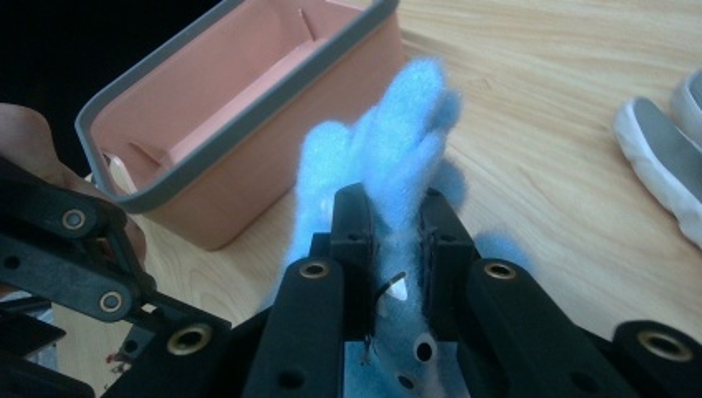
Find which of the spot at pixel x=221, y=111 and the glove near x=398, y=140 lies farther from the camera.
The spot at pixel x=221, y=111.
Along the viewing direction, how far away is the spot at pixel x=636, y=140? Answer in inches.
7.8 in.
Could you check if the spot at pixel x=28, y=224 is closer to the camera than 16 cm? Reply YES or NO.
YES.
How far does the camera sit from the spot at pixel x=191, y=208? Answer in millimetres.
250 mm.
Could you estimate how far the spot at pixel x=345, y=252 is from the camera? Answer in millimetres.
72 mm.
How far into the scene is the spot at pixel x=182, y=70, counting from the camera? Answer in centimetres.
37.1 cm.
